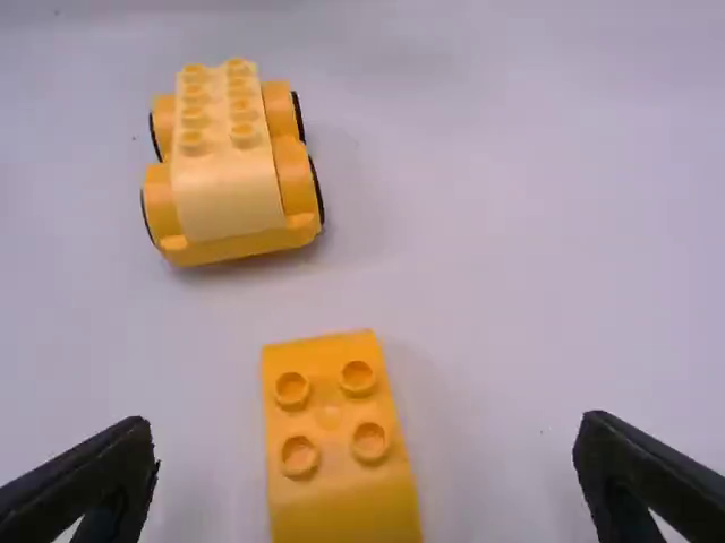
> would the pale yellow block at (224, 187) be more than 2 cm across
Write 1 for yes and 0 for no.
1
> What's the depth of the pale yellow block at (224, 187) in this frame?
~13.9 cm
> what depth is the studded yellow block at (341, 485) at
~9.4 cm
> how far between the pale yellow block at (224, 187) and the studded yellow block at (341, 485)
~9.4 cm
